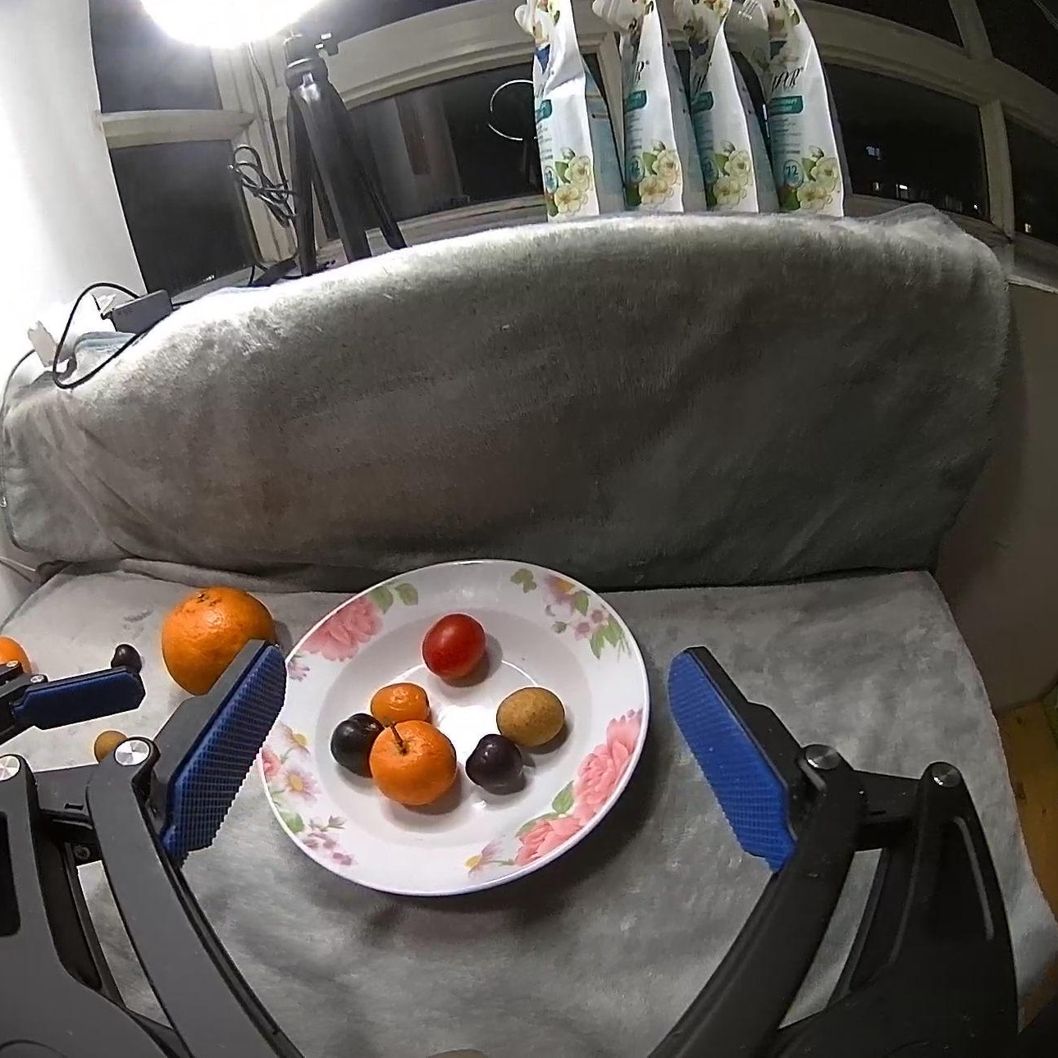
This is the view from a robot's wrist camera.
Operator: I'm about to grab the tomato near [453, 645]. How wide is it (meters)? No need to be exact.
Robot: 0.03
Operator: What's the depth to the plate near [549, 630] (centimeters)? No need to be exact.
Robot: 24
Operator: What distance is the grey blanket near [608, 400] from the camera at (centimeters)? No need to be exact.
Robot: 22
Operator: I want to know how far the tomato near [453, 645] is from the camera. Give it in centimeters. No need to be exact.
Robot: 24
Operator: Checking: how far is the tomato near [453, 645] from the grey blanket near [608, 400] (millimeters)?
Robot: 136
